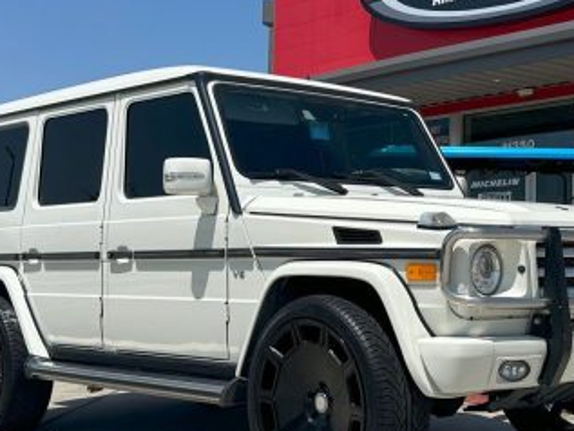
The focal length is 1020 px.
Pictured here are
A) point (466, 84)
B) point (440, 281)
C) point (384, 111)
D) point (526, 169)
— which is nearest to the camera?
point (440, 281)

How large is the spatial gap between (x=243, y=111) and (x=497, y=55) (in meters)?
9.54

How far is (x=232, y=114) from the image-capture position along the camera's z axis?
18.5ft

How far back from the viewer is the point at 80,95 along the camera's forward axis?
6590mm

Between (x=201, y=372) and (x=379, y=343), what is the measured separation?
1.39 metres

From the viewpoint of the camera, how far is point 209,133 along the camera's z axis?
218 inches

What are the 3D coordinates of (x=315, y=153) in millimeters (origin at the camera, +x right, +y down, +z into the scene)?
(164, -353, 5761)

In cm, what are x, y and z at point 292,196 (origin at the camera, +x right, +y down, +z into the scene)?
(3, -10, 517)

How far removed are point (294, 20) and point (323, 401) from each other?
16578 mm

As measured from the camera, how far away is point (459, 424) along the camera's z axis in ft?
23.6

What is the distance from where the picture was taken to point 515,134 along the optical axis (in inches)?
664

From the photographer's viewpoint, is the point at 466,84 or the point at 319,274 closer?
the point at 319,274

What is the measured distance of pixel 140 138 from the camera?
610 cm

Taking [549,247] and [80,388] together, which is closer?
[549,247]

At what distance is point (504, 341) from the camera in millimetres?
4345

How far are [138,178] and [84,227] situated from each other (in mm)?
539

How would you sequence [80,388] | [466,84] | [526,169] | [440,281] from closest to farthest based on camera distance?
[440,281], [80,388], [526,169], [466,84]

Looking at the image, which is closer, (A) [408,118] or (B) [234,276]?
(B) [234,276]

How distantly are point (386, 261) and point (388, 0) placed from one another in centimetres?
1422

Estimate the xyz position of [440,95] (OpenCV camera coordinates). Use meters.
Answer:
(2.60, -2.03, 17.09)

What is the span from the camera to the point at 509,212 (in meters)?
4.62

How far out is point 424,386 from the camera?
4304 millimetres

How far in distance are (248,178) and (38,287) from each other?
200 centimetres
